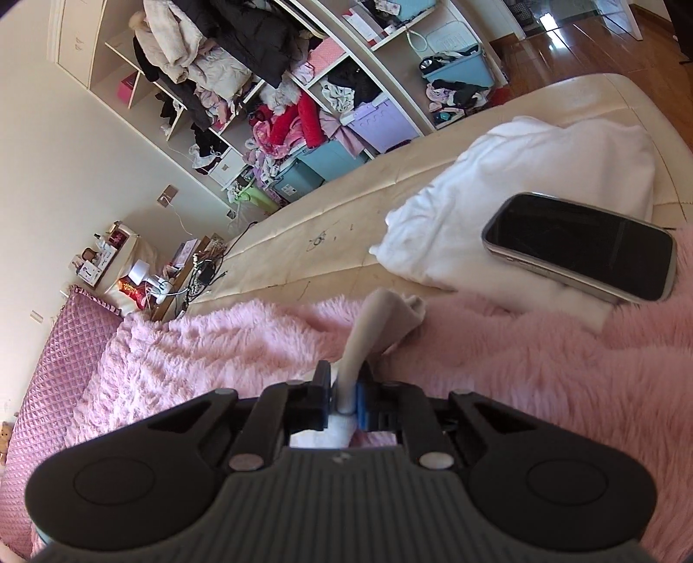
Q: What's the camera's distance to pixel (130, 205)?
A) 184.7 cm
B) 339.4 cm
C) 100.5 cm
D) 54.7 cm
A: A
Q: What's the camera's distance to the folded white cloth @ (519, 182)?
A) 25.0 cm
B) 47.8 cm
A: A
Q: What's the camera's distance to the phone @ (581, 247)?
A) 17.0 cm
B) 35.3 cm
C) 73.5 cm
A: A
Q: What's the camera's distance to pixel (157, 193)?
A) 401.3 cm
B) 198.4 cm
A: B
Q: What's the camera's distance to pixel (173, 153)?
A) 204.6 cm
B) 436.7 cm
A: A
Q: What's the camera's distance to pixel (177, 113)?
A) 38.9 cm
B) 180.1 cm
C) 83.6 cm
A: B
